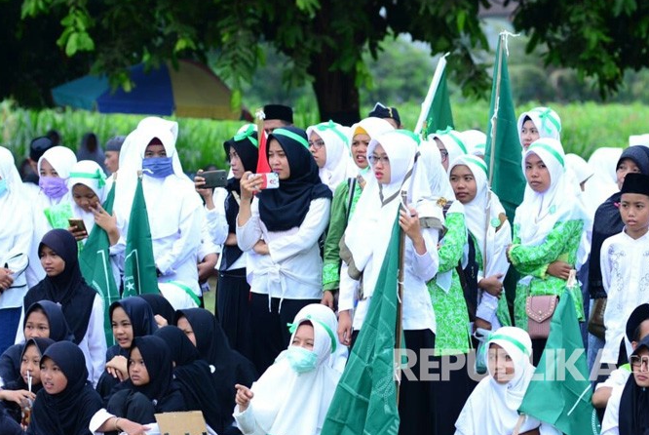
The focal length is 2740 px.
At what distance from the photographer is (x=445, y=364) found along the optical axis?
13.0 metres

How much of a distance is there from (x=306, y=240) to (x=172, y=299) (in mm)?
1727

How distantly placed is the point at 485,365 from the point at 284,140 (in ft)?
5.21

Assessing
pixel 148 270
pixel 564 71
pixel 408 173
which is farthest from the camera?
pixel 564 71

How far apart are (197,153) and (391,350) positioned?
20.9 m

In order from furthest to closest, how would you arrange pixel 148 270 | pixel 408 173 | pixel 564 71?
pixel 564 71 > pixel 148 270 > pixel 408 173

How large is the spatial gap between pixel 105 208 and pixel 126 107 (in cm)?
1369

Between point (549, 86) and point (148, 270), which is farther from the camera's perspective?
point (549, 86)

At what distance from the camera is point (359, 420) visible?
1225 centimetres

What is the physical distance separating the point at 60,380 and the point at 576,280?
2.81m

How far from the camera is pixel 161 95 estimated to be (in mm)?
30312

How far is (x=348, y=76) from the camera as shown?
26.1 meters

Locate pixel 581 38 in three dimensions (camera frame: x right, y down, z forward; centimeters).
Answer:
(216, -151, 2312)

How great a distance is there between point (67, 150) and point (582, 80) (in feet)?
22.4

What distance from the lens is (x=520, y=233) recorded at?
1433 centimetres

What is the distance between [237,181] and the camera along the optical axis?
15687 millimetres

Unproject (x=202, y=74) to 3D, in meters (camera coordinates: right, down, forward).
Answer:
(-1.36, -1.59, 30.61)

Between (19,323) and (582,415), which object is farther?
(19,323)

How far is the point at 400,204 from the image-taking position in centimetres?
1245

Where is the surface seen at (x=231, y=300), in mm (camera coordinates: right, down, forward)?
(-546, 489, 16091)

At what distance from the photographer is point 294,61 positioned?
2286 cm

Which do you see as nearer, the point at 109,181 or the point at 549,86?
the point at 109,181

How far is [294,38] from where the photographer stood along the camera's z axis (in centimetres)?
2275
